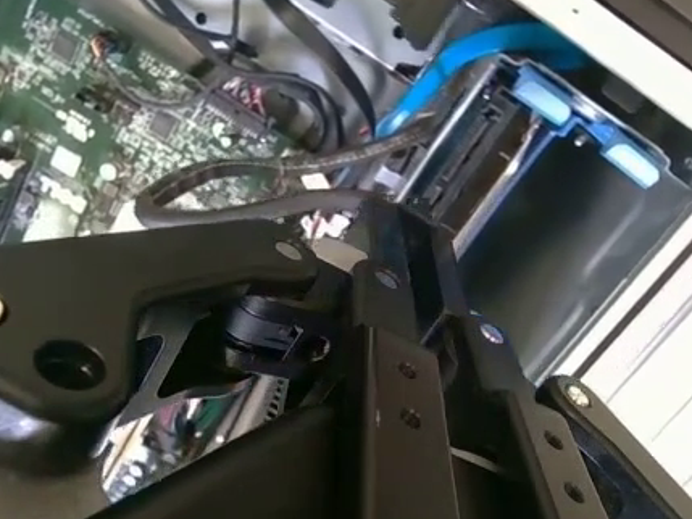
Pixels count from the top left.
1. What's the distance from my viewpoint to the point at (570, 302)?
approximately 21.3 cm
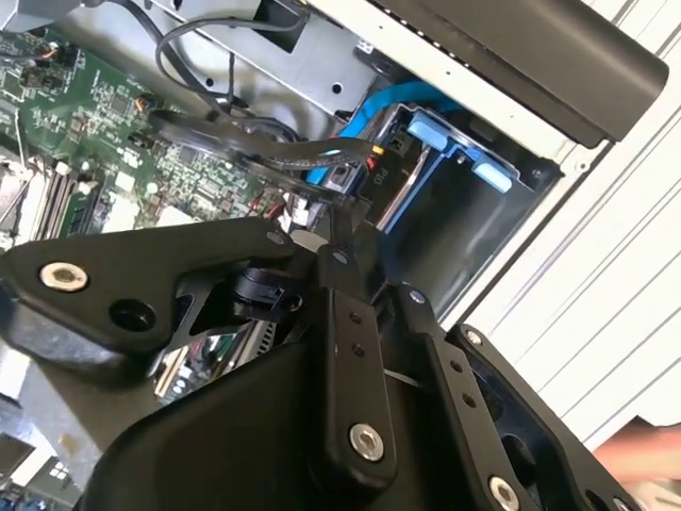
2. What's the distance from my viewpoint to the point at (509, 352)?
approximately 37.7 cm
